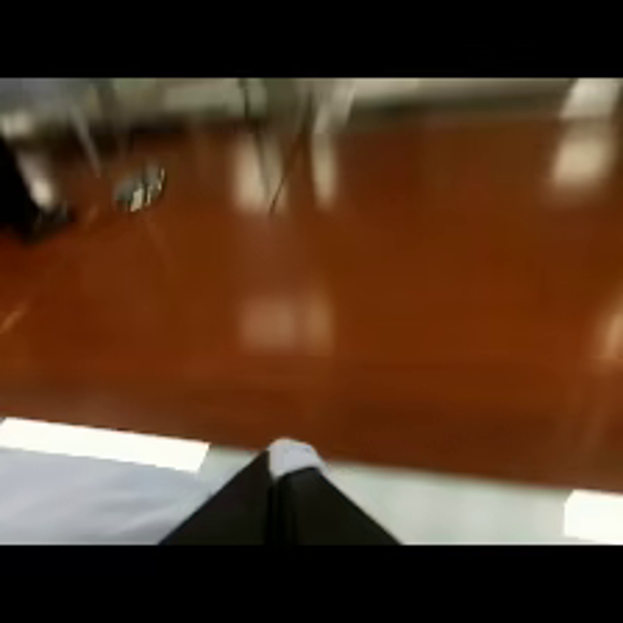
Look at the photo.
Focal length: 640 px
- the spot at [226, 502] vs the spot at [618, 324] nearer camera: the spot at [226, 502]
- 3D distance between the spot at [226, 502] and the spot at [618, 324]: 784 millimetres
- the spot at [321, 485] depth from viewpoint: 165 millimetres
